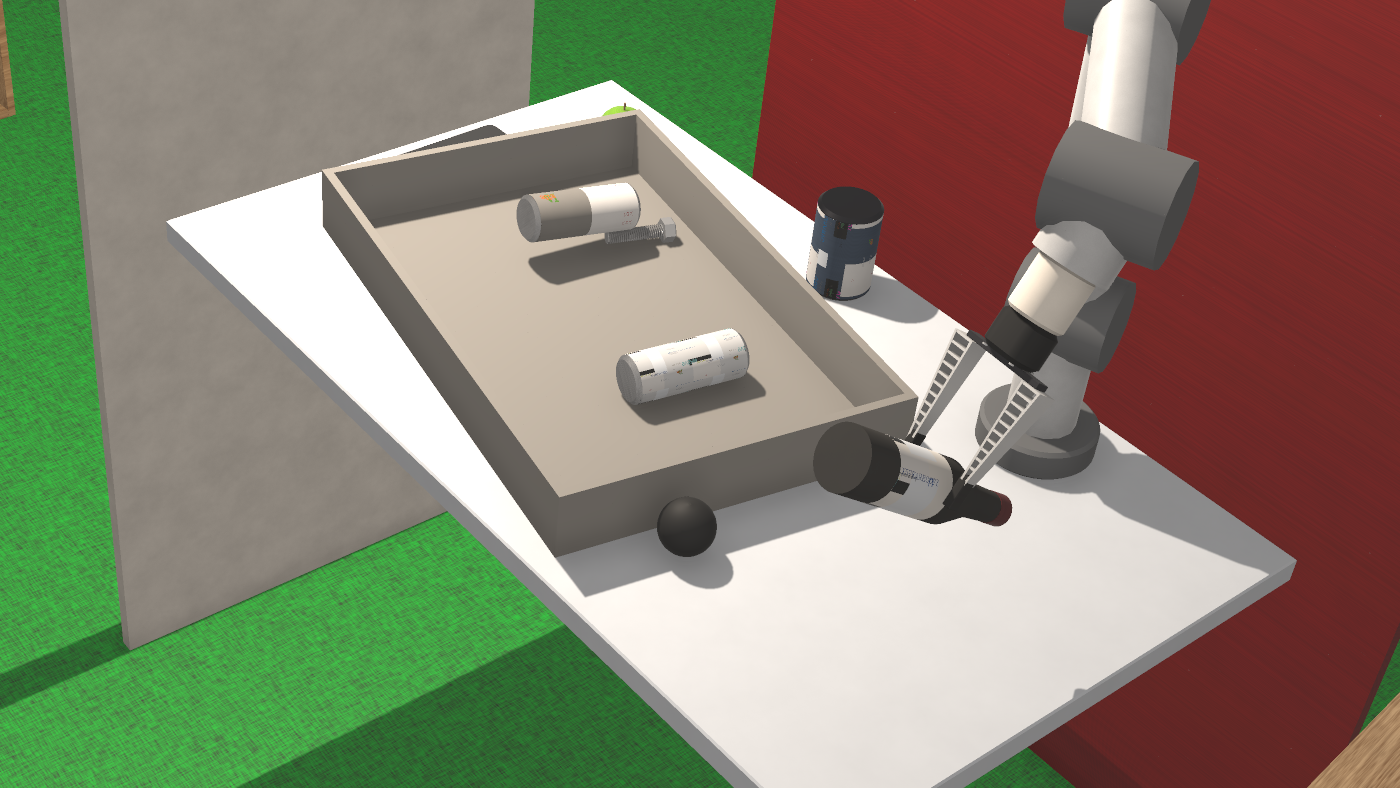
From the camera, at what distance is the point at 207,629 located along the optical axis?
9.677 ft

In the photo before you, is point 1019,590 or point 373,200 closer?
point 1019,590

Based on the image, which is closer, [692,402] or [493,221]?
[692,402]

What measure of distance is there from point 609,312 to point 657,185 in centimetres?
25.6

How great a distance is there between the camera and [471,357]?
2152 millimetres

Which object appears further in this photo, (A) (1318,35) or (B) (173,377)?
(B) (173,377)

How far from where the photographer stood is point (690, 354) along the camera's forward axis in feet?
6.923

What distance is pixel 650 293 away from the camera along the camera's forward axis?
2.277 m

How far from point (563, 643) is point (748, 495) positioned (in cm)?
104.9

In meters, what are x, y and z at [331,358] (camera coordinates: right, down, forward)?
(-0.383, -0.037, 2.132)

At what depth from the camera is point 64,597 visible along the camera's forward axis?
297.2 cm

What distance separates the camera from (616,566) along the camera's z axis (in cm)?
192.5

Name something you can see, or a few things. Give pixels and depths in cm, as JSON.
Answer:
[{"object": "bolt", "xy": [645, 232], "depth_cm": 234.4}]

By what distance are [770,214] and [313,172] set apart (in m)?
0.627

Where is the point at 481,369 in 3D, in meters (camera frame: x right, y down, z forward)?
(-0.227, -0.026, 2.138)

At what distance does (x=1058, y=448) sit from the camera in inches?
81.76

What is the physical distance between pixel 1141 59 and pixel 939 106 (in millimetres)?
915

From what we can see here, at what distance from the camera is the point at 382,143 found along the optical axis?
2.706 meters
